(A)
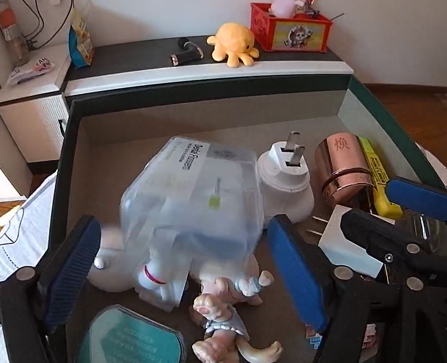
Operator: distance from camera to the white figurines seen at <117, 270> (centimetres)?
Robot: Around 13.2 cm.
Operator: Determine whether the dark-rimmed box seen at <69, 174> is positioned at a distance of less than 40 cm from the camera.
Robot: Yes.
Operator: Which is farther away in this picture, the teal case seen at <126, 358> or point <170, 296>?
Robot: Farther: point <170, 296>
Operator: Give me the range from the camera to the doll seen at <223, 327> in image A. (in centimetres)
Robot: Looks like 12.2 cm.
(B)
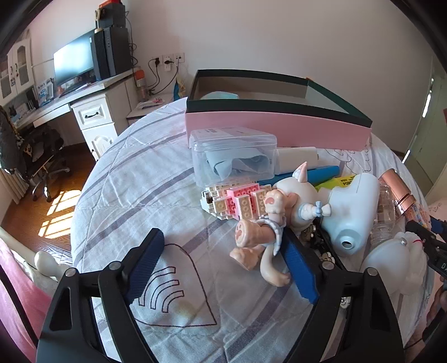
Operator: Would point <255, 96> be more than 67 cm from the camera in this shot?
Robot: No.
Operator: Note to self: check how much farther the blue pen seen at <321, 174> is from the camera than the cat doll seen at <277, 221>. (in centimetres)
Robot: Close to 5.9 cm.
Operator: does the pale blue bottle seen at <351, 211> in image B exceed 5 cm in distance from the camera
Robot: Yes.
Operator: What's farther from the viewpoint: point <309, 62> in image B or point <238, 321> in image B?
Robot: The more distant is point <309, 62> in image B.
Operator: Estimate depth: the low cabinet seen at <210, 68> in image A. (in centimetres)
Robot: Depth: 90.8 cm.
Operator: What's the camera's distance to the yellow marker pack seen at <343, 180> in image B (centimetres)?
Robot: I'd say 14.7 cm.
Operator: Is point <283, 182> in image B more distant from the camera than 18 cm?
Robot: No.
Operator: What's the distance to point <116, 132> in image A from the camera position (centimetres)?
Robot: It's about 22.4 cm away.
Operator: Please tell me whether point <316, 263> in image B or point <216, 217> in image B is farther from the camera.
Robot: Farther: point <216, 217> in image B
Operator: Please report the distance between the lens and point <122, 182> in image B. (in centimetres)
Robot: 15.5 cm or so.
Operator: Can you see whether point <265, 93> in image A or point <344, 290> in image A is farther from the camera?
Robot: Farther: point <265, 93> in image A
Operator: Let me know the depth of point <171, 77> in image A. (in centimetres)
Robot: Its depth is about 86.0 cm.
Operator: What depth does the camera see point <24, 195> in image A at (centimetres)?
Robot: It's about 94.2 cm away.
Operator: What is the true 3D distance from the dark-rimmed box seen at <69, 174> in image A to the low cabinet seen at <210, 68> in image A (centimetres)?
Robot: I get 84.7 cm.
